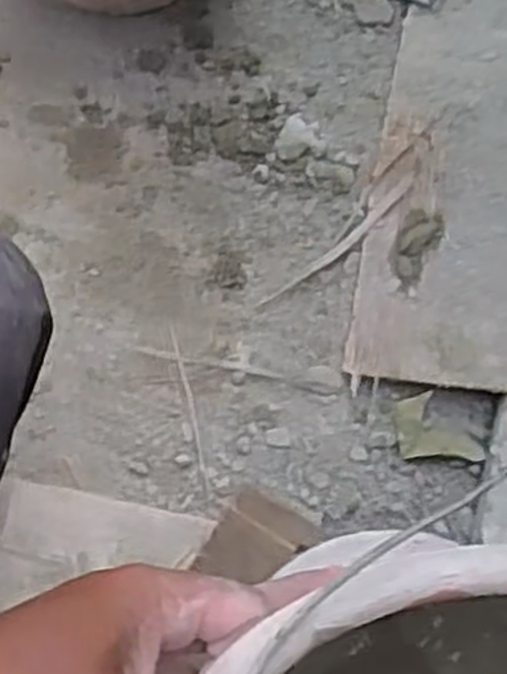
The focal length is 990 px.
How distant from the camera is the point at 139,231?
0.681 meters

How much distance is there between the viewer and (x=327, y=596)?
33.0 centimetres

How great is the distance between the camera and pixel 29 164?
0.685m

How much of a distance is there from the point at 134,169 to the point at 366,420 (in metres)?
0.236

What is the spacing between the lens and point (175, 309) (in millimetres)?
667

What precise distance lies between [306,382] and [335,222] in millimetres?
117

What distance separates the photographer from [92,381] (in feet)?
2.124

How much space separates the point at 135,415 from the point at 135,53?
26.9 centimetres

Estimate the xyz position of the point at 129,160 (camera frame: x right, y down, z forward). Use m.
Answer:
(-0.089, -0.126, 0.691)

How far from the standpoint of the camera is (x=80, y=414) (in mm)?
640

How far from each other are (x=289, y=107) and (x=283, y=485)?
0.275 m

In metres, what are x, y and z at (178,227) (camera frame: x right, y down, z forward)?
(-0.053, -0.077, 0.685)

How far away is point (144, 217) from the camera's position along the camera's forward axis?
68.3cm

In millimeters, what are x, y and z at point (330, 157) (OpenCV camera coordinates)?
(53, -128, 706)

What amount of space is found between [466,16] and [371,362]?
0.269m

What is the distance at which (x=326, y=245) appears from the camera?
2.249 feet

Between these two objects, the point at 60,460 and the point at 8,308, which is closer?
the point at 8,308

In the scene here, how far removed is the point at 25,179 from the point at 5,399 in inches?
11.64

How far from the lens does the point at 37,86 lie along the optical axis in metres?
0.701
